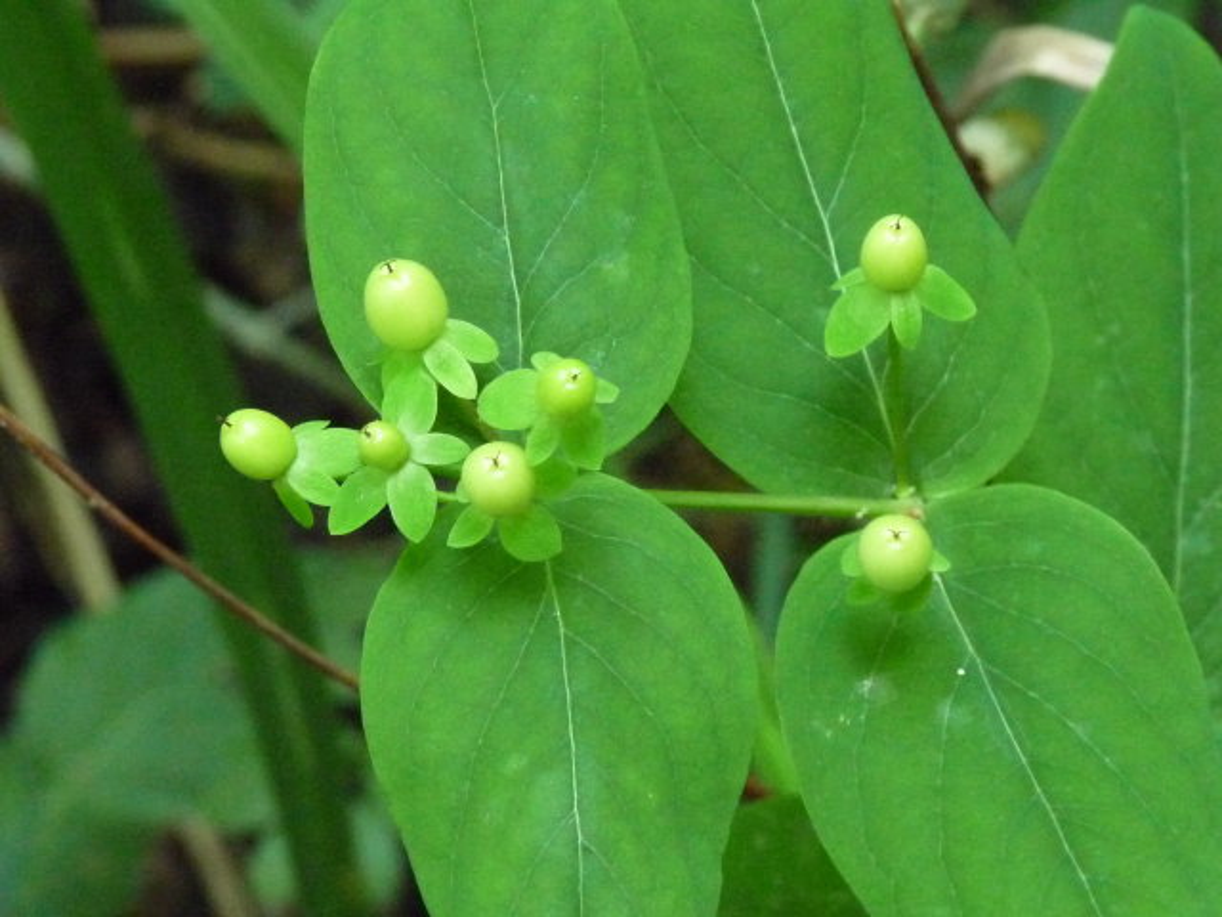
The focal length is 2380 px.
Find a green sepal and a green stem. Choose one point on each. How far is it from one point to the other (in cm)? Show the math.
Green sepal: at (413, 501), depth ≈ 24.4 cm
Green stem: at (783, 503), depth ≈ 26.0 cm
Difference across the image ≈ 3.9 cm
Depth difference = 26.0 − 24.4 = 1.6 cm
Distance = √(difference across the image² + depth difference²) = √(3.9² + 1.6²) = 4.2 cm
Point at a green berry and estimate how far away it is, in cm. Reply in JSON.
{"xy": [405, 304], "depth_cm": 24.0}
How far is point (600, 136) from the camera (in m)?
0.253
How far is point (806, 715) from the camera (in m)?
0.248
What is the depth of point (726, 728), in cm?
24.2
